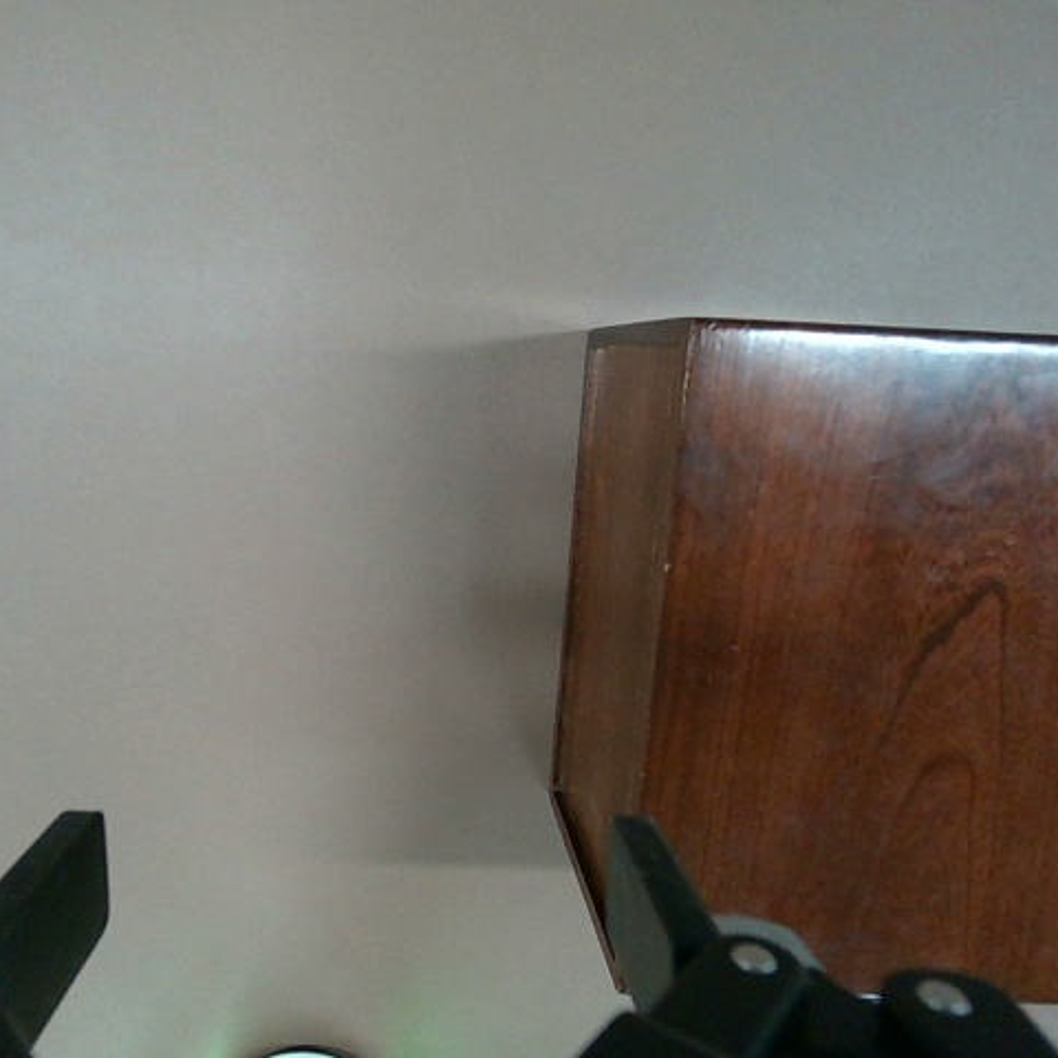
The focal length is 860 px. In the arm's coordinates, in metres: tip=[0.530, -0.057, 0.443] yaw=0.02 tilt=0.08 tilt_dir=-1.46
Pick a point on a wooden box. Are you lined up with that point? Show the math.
Wooden box: at (836, 627)
Spot straight below the gripper: (391, 517)
Gap right in the picture: about 0.216 m
Gap up in the picture: about -0.027 m
Picture right, in the arm's axes = (cos(yaw), sin(yaw)) = (cos(0.02), sin(0.02)) = (1.000, 0.020)
Picture up, in the arm's axes = (-sin(yaw), cos(yaw)) = (-0.020, 1.000)
Move = gap right * picture right + gap up * picture up = 0.216 * (1.000, 0.020) + (-0.027) * (-0.020, 1.000) = (0.217, -0.023) m
New position = tip + move = (0.530, -0.057) + (0.217, -0.023) = (0.747, -0.080) m
Distance to move = sqrt(0.217^2 + (-0.023)^2) = 0.218 m
Lined up (within 0.02 m)? 0.218 >= 0.02, so no
